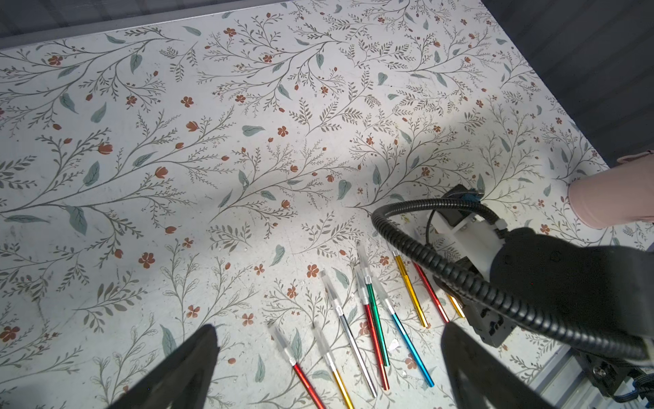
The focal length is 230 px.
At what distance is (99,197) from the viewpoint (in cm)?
27.8

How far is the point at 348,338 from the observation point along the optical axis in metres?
0.285

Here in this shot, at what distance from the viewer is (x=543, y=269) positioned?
5.59 inches

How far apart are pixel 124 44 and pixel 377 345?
0.534m

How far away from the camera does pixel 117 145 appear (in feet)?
0.981

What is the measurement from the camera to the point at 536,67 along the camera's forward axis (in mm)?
565

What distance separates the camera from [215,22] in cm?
38.3

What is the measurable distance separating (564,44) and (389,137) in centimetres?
49.8

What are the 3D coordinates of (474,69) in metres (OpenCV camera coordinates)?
(0.314, -0.269, 0.485)

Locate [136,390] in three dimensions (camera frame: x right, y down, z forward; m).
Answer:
(-0.053, 0.048, 0.064)

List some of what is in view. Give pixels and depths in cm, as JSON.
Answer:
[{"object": "red knife", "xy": [308, 381], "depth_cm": 26.2}]

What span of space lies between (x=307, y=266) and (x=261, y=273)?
58 mm

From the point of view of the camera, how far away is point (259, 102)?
358 millimetres

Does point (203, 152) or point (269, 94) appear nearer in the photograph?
point (203, 152)

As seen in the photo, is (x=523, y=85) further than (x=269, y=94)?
Yes

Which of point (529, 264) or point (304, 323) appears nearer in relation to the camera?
point (529, 264)

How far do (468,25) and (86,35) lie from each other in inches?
28.25

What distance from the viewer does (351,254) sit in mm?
320
